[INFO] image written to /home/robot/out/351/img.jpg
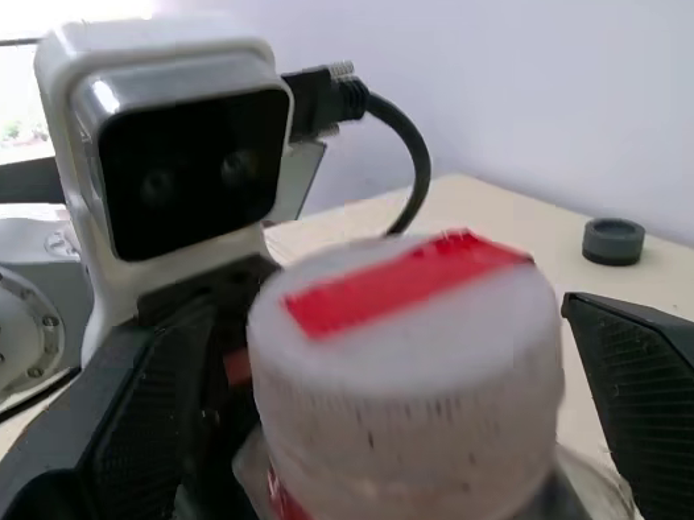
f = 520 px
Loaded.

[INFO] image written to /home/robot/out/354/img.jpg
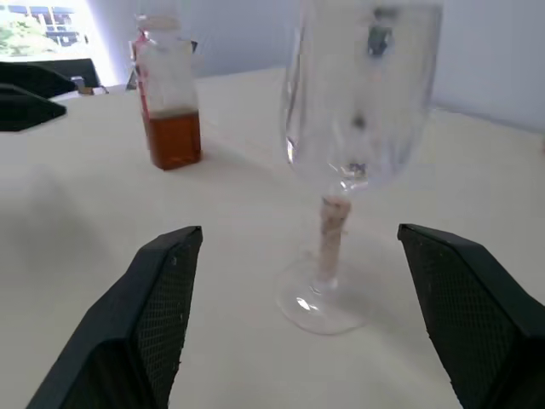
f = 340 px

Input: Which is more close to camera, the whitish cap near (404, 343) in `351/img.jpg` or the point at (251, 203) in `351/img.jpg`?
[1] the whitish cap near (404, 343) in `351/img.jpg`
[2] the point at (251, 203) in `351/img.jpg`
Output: [1]
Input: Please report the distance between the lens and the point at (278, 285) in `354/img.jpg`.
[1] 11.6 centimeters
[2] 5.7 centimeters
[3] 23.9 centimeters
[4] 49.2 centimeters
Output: [3]
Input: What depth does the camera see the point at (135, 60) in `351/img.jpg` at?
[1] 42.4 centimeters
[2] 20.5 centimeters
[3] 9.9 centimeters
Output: [3]
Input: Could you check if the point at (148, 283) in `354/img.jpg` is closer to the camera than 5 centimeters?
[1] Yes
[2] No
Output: [2]
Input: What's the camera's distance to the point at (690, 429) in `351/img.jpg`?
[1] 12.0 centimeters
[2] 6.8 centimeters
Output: [2]
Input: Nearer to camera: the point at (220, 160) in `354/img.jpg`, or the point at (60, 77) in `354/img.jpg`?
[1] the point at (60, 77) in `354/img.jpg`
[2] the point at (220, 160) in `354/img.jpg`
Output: [1]
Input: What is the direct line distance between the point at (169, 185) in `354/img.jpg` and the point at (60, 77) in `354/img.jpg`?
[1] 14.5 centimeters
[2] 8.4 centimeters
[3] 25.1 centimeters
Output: [1]
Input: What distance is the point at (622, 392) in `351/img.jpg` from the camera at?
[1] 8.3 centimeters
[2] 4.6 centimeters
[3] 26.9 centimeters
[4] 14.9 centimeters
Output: [1]
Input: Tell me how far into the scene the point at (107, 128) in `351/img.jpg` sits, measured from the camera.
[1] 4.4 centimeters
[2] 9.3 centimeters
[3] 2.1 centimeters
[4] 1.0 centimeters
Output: [2]
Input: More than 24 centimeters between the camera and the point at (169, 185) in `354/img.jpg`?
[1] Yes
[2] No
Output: [1]
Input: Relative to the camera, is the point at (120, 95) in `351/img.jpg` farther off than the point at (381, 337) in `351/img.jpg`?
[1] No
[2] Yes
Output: [2]
